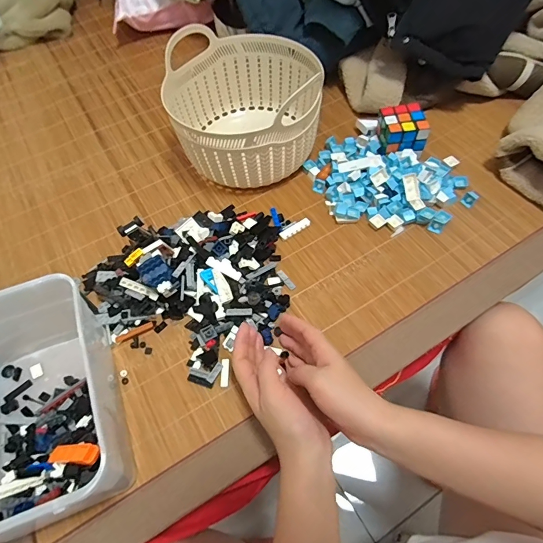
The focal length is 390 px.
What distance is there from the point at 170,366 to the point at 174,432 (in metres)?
0.075

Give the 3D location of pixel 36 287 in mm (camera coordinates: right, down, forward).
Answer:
(-244, 17, 402)

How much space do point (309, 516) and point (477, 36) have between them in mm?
702

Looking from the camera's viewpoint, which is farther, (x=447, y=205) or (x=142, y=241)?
(x=447, y=205)

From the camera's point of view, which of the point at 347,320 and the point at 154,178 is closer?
the point at 347,320

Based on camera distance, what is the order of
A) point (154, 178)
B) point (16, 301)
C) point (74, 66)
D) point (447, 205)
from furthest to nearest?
point (74, 66)
point (154, 178)
point (447, 205)
point (16, 301)

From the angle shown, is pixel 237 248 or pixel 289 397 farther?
pixel 237 248

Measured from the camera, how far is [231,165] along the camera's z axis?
1.776ft

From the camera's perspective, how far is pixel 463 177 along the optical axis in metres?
0.580

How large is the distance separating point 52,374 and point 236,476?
0.250 meters

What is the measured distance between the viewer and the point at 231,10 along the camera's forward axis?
0.682 m

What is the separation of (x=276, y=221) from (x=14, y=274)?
1.244ft

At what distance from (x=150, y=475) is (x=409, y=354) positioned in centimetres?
32.2

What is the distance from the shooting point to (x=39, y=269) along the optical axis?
54.7 cm

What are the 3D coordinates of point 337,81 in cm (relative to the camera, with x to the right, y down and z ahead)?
(12.3, -35.7, 72.6)

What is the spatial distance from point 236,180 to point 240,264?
0.138 meters

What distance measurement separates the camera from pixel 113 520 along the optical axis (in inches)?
15.35

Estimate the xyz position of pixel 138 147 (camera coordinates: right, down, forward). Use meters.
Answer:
(-0.231, -0.215, 0.669)

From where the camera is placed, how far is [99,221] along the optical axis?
1.932ft

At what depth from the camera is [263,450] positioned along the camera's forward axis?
0.419 meters

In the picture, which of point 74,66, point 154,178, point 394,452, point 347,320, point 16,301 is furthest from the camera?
point 74,66

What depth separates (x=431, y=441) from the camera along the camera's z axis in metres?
0.333

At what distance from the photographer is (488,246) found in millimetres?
525
